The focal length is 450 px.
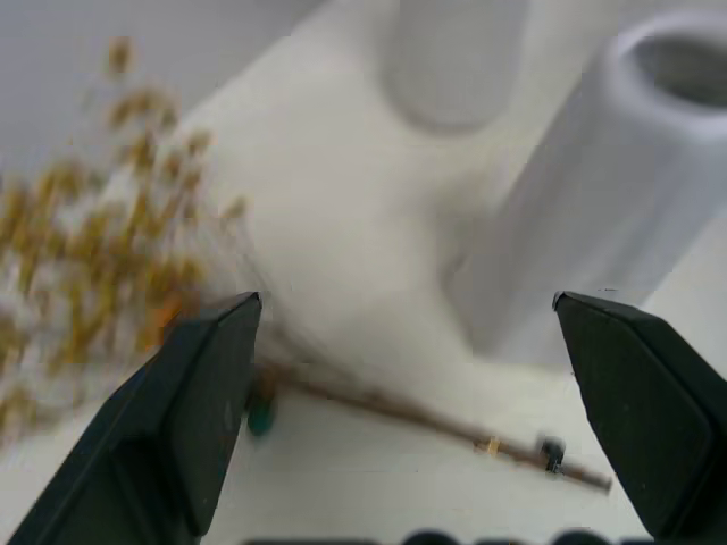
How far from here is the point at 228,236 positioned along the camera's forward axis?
263 mm

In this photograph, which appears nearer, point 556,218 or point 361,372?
point 556,218

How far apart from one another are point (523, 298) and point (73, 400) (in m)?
0.217

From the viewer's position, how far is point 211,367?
0.244 ft

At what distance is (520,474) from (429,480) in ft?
0.133

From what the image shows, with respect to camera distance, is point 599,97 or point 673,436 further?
point 599,97

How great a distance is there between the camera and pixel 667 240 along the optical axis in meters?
0.126

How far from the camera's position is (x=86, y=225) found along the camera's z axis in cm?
26.9

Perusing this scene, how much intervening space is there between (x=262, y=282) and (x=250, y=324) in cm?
15.5

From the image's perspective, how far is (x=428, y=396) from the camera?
21.6cm

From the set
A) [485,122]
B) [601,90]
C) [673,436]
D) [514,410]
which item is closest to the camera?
[673,436]

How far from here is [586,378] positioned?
0.092 m

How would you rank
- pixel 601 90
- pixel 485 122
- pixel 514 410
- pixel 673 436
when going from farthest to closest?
1. pixel 485 122
2. pixel 514 410
3. pixel 601 90
4. pixel 673 436

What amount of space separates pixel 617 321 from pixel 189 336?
0.076 m

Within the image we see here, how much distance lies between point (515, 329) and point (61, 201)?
280 mm

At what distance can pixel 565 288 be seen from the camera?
0.151m

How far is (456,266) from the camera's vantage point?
248 millimetres

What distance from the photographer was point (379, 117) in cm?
30.6

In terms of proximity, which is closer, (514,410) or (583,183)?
(583,183)

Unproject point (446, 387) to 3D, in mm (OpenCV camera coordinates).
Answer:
(41, 55, 218)

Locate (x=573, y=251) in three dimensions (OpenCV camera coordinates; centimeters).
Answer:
(6.5, -0.7, 13.8)

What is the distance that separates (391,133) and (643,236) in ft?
0.663

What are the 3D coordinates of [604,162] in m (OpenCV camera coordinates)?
(0.062, -0.029, 0.114)
